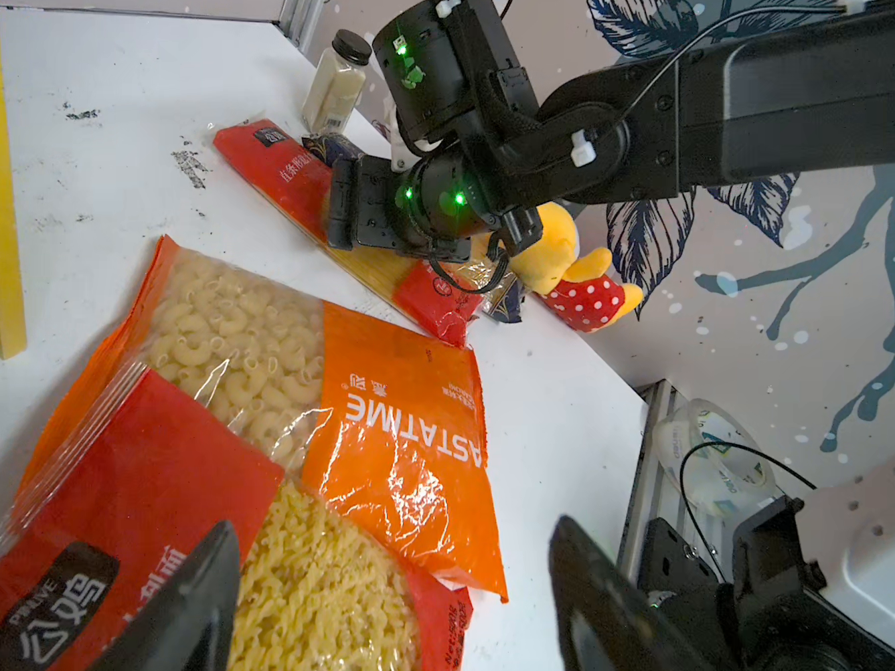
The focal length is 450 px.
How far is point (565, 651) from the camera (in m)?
0.087
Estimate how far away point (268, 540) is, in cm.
21.5
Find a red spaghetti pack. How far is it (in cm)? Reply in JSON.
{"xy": [343, 619], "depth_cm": 20.9}
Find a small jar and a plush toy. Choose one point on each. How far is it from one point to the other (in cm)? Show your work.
Small jar: at (338, 78), depth ≈ 49.3 cm
Plush toy: at (584, 296), depth ≈ 51.8 cm
Offset across the image ≈ 35.7 cm
Depth offset = 51.8 - 49.3 = 2.5 cm
Total distance = √(offset across the image² + depth offset²) = √(35.7² + 2.5²) = 35.8 cm
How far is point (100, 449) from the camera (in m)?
0.214
